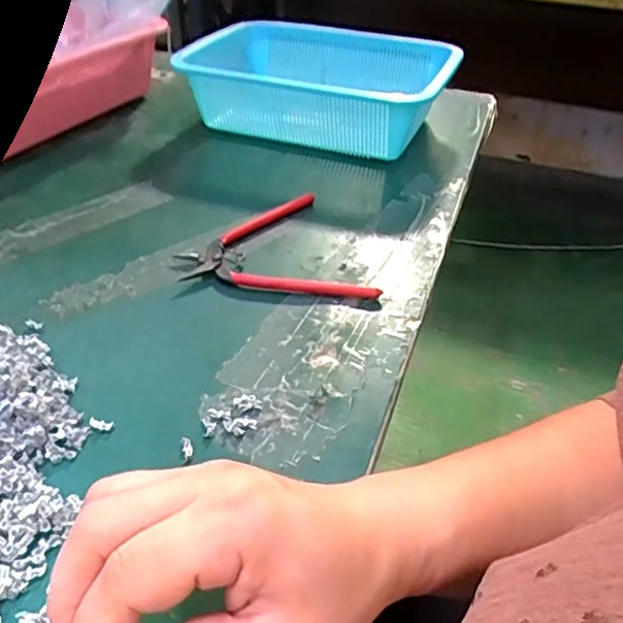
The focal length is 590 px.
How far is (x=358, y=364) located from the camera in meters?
0.360

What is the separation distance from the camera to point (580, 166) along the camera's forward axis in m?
2.193

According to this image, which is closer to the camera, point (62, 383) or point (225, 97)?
point (62, 383)

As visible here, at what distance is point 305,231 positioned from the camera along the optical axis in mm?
473

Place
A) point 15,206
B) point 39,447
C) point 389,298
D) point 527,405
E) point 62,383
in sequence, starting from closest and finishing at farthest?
point 39,447 → point 62,383 → point 389,298 → point 15,206 → point 527,405

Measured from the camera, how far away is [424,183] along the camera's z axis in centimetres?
53.9

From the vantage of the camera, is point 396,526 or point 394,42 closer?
point 396,526

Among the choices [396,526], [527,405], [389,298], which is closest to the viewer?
[396,526]

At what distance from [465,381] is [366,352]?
3.536ft

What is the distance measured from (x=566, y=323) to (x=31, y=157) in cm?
135.6

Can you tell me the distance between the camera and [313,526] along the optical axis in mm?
189

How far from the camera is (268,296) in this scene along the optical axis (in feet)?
1.336

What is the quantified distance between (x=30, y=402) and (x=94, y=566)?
14.5 centimetres

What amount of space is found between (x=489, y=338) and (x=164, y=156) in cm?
111.9

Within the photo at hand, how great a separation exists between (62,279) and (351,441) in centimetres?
24.2

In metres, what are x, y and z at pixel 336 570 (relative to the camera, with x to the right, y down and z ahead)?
(0.008, 0.083, 0.189)

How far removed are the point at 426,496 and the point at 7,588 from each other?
0.580ft

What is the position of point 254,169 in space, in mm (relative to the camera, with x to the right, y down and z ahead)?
(-54, -133, 556)

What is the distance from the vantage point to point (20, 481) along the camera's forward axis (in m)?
0.285

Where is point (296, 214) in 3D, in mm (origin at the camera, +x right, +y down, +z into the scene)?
(-13, -82, 498)

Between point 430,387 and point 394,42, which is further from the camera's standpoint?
point 430,387

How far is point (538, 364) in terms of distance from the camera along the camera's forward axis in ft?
4.754

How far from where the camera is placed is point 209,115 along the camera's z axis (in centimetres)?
59.3
